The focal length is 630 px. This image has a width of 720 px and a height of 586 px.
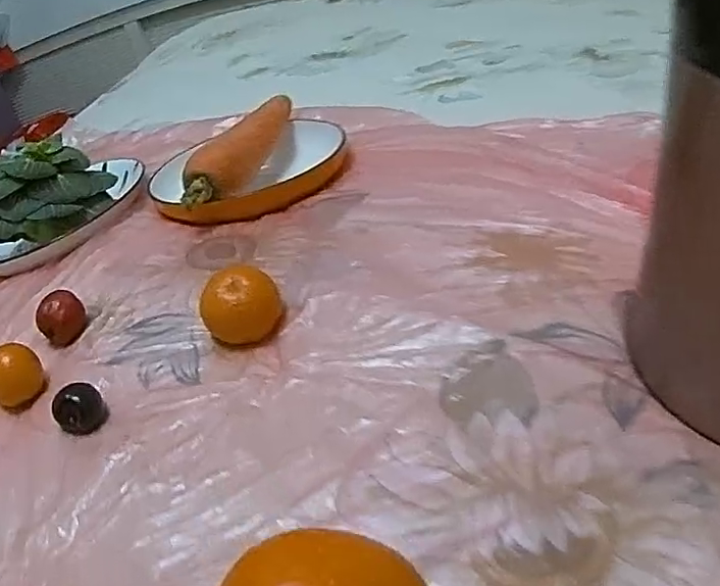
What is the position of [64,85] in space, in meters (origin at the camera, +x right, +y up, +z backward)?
(-1.036, 0.814, -2.038)

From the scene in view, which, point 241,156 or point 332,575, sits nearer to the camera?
point 332,575

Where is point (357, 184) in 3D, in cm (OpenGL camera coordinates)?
(-0.1, 8.4, -48.0)

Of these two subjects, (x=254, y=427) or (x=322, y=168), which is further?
(x=322, y=168)

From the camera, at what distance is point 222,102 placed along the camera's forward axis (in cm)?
75.0

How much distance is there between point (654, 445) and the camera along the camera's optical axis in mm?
244

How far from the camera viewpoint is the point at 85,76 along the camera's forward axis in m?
2.021

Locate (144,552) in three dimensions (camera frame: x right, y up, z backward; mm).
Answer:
(-88, -103, -228)

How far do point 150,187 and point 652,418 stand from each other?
1.418ft

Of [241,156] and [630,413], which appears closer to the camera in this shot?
[630,413]

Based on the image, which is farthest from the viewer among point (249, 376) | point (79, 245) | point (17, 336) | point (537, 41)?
point (537, 41)

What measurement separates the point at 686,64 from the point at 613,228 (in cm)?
17.5

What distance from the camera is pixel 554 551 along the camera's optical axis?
0.202 metres

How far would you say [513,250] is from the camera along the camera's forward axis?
36.9 cm

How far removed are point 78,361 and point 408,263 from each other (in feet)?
0.679

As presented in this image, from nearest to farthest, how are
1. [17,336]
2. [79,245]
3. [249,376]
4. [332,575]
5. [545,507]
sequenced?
[332,575], [545,507], [249,376], [17,336], [79,245]

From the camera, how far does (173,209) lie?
485 mm

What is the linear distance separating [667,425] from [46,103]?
2370 mm

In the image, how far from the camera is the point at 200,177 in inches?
18.21

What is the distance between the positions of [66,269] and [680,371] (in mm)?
416

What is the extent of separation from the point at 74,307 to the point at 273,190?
17.0 centimetres

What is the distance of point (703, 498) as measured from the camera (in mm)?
213

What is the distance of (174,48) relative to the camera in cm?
119.7
